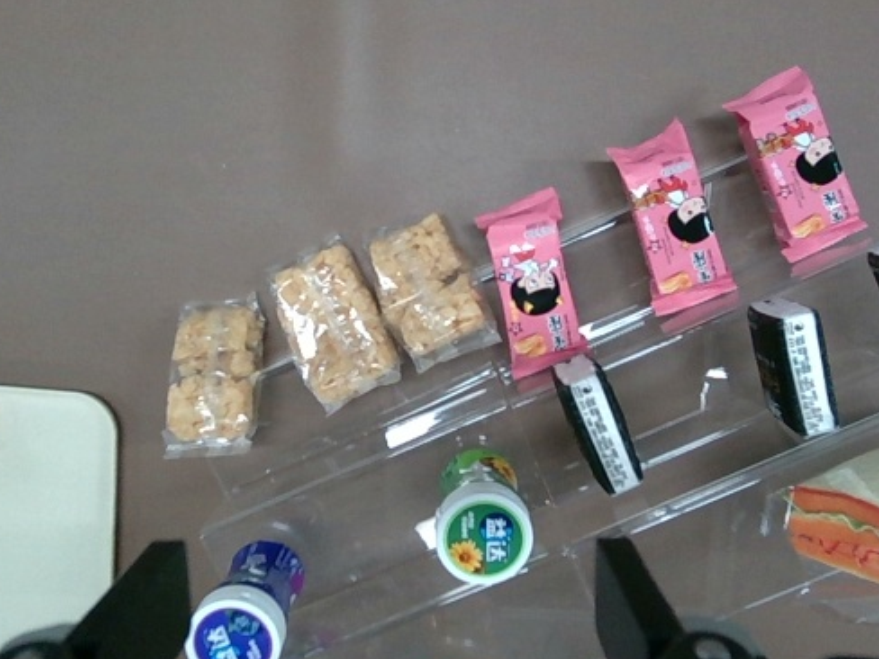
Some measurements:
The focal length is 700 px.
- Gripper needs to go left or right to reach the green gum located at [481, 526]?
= right
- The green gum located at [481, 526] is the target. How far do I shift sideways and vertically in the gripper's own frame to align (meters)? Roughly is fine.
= right by 0.03, down by 0.10
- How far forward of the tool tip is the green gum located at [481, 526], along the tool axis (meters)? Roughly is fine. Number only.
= 0.22
